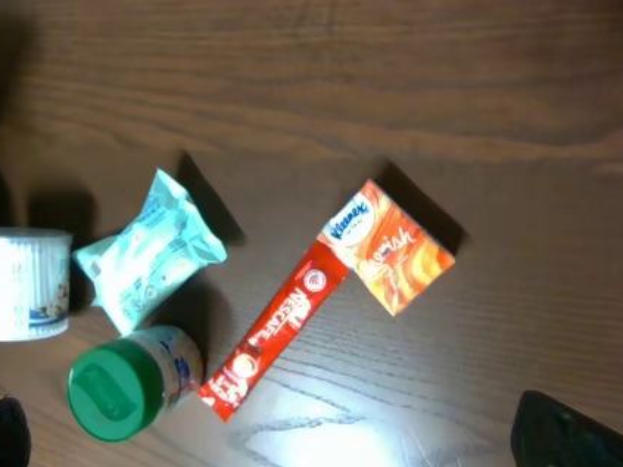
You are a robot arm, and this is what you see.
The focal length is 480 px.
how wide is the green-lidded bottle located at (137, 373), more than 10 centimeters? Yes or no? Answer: no
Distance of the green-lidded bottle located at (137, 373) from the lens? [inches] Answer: 12.2 inches
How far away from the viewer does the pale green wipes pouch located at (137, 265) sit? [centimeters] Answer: 36.6 centimeters
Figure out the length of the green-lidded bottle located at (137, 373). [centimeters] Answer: 9.7 centimeters
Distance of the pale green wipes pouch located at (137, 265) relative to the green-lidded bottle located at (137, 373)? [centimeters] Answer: 9.0 centimeters
